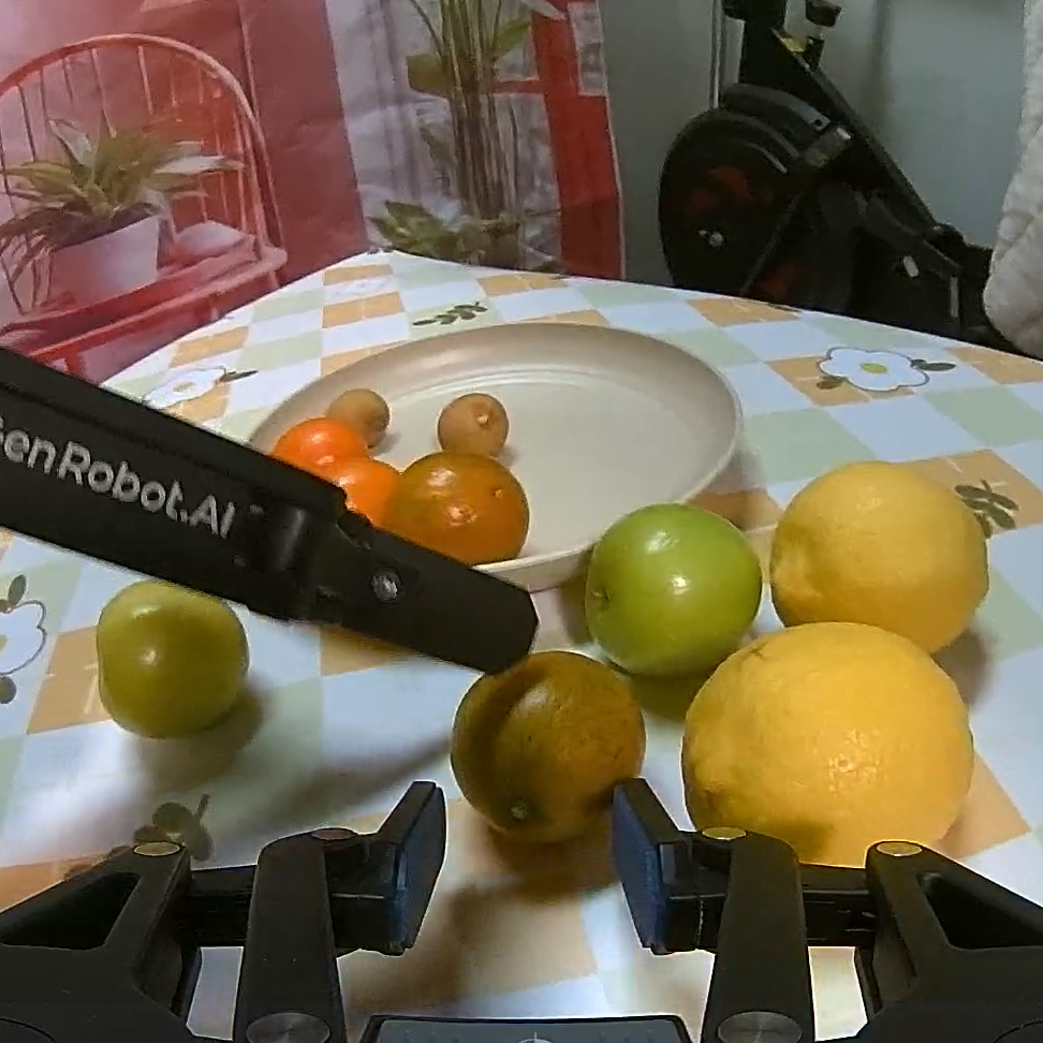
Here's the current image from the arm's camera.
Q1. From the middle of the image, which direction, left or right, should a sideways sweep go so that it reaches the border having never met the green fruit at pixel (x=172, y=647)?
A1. right

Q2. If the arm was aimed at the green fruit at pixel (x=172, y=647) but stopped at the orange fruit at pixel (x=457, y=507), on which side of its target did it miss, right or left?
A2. right

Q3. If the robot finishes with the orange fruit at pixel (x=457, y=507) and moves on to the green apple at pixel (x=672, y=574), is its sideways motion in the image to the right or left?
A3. right

